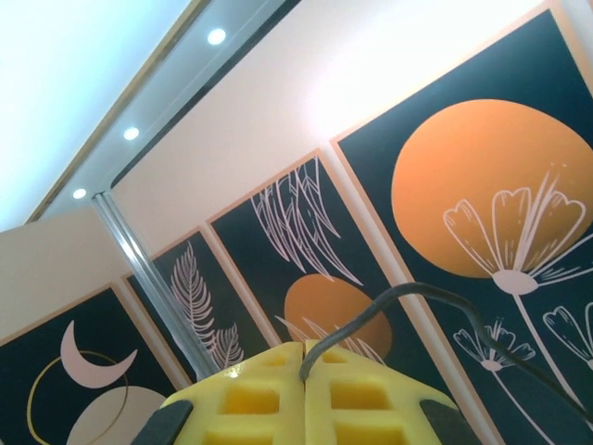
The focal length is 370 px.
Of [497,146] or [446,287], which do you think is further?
[446,287]

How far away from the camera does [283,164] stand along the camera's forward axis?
0.66 metres

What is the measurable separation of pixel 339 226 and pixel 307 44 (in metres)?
0.30

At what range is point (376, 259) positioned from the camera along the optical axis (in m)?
0.63

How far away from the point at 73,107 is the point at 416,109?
568mm

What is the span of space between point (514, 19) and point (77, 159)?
0.80 meters

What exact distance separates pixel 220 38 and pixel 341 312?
21.29 inches

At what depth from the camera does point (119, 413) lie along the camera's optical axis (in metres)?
0.79

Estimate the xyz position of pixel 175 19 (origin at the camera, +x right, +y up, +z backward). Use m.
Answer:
(-0.182, 0.313, -0.548)

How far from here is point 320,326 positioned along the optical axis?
748mm

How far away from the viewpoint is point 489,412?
2.072 ft

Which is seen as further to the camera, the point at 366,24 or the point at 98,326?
the point at 98,326

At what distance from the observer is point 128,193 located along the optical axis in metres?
0.90

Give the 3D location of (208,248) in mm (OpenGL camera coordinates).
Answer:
(-200, -51, -829)

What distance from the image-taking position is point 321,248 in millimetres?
681

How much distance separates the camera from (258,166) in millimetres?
686
